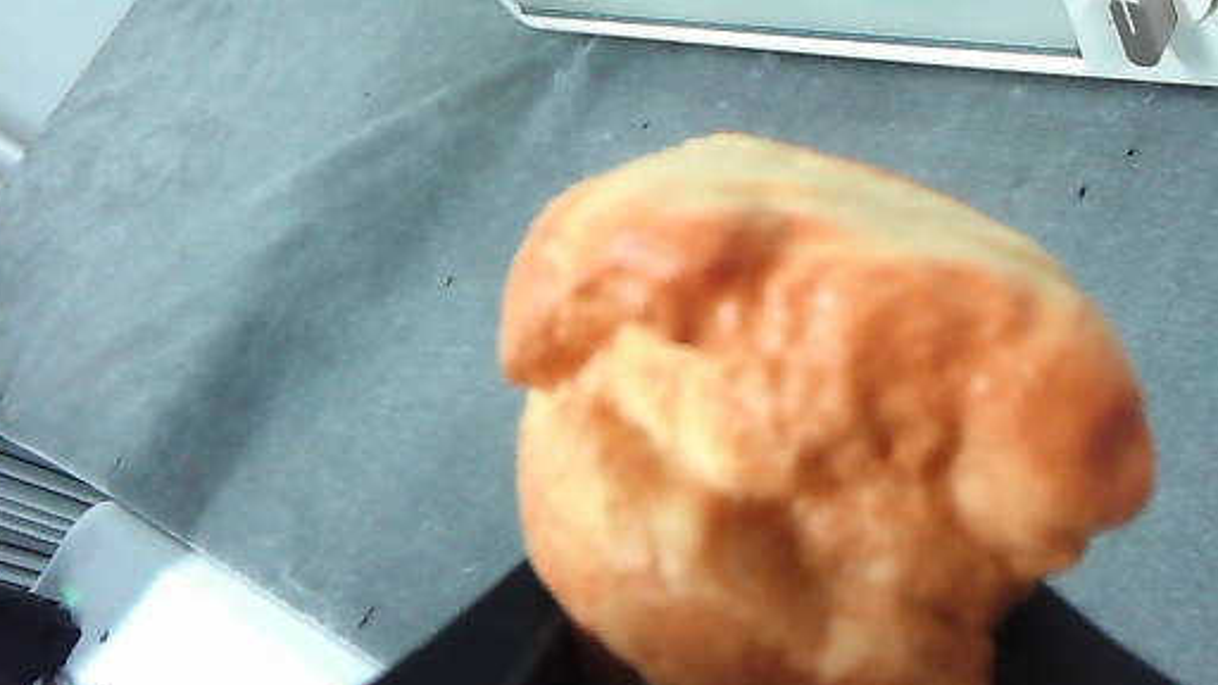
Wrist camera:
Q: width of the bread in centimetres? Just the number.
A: 4.8
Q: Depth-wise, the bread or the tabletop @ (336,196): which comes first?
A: bread
